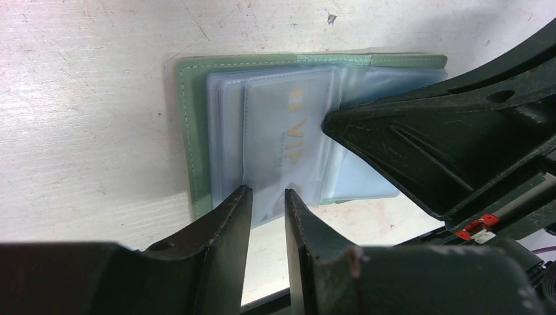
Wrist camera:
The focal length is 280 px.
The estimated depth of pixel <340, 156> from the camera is 0.182 meters.
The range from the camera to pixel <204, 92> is 0.131 meters.
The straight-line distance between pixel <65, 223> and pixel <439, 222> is 0.347 meters.
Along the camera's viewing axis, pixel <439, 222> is 0.323 meters out.
